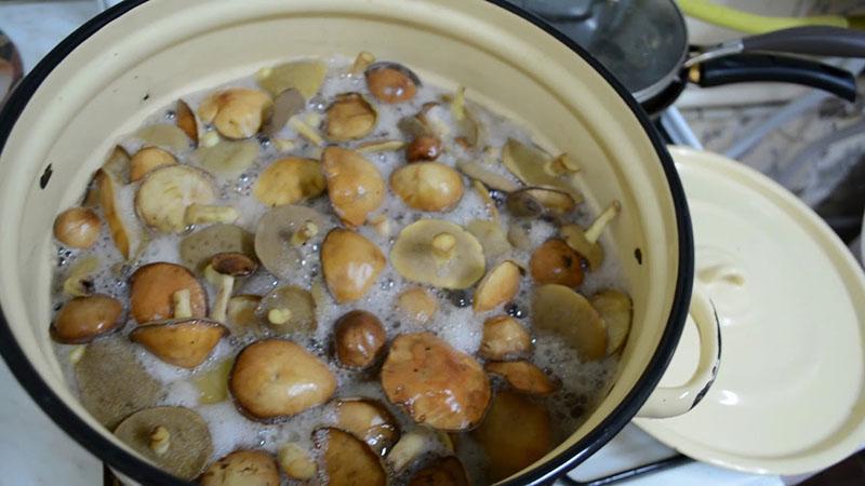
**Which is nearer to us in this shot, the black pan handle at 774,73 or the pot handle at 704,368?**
The pot handle

